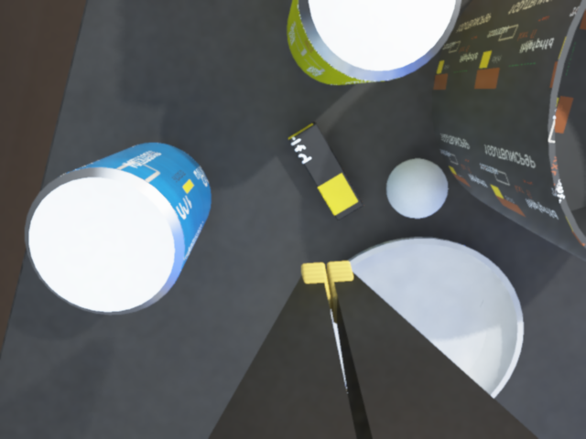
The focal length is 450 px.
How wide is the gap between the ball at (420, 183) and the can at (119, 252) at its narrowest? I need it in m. around 0.12 m
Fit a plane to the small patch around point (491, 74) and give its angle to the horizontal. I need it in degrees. around 89°
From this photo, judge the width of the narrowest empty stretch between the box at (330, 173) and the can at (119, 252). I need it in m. around 0.06 m
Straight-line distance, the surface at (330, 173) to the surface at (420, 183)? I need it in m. around 0.06 m
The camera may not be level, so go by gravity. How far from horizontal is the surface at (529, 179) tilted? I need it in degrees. around 90°
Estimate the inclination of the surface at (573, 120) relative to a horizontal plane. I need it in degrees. around 0°
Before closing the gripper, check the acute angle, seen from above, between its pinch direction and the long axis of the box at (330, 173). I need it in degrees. around 62°
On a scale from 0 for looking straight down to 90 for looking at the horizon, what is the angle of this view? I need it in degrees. around 16°
